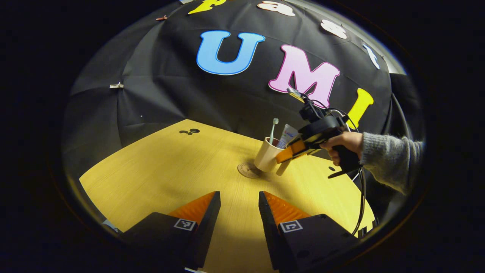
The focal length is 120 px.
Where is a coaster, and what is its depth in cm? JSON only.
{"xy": [248, 170], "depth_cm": 43.3}
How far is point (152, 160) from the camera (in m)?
0.309
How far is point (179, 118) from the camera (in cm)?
67.6
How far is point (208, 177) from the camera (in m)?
0.343
